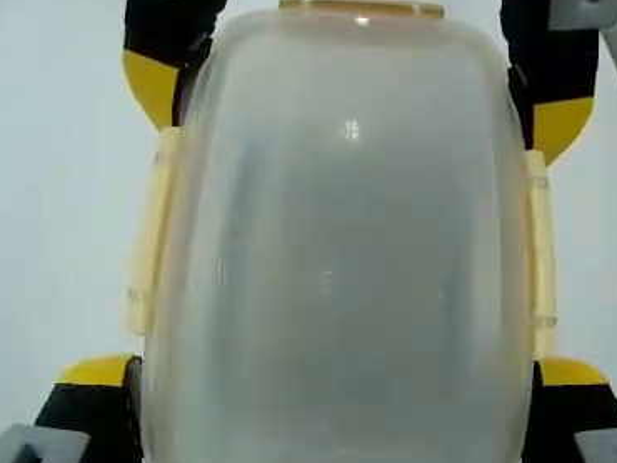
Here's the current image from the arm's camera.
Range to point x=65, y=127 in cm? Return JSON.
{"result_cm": 19.0}

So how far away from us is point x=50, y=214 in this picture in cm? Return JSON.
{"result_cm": 17.6}

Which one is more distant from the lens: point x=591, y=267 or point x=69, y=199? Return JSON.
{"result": "point x=69, y=199"}

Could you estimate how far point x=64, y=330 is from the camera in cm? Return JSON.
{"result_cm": 15.9}

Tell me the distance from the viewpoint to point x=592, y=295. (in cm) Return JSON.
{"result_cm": 13.9}

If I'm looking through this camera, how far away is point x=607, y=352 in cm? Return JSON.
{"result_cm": 13.0}

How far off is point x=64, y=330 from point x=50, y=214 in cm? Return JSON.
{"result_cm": 7.1}

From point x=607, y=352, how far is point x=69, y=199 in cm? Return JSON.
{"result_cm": 31.6}

